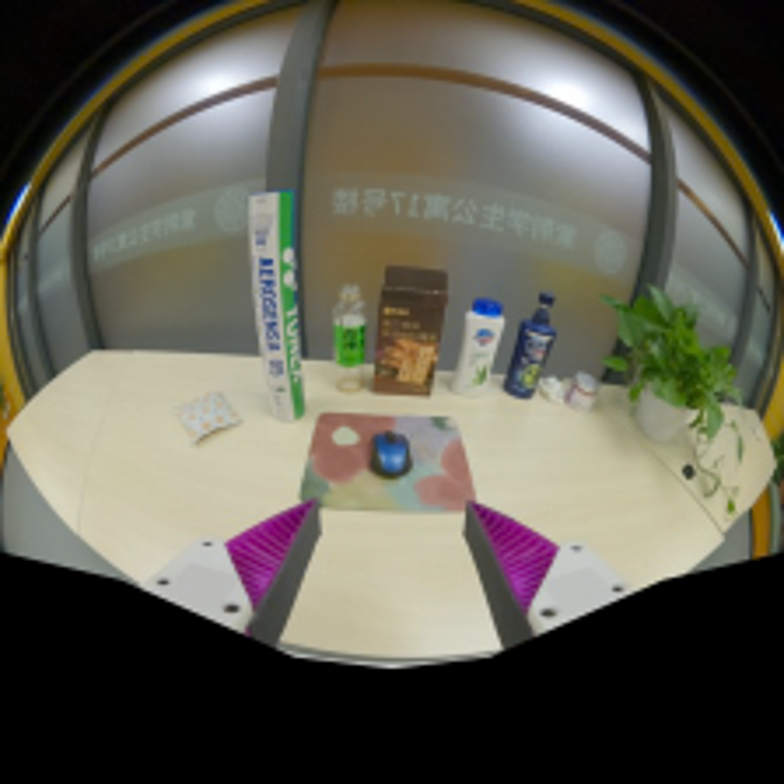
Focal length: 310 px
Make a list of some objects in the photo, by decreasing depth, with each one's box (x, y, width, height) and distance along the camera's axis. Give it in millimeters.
1. small white object: [539, 378, 25, 24]; 644 mm
2. small white object: [564, 371, 34, 39]; 593 mm
3. dark blue pump bottle: [504, 290, 52, 109]; 556 mm
4. white bottle with blue cap: [452, 298, 52, 98]; 548 mm
5. clear bottle with green label: [332, 284, 36, 108]; 531 mm
6. small white object: [332, 427, 28, 21]; 517 mm
7. brown box: [374, 266, 74, 130]; 511 mm
8. patterned tissue packet: [175, 392, 67, 52]; 486 mm
9. floral mouse pad: [301, 413, 175, 98]; 445 mm
10. blue computer mouse: [371, 430, 42, 50]; 442 mm
11. long white green box: [248, 192, 56, 228]; 327 mm
12. small white object: [528, 542, 102, 92]; 69 mm
13. small white object: [140, 539, 112, 95]; 69 mm

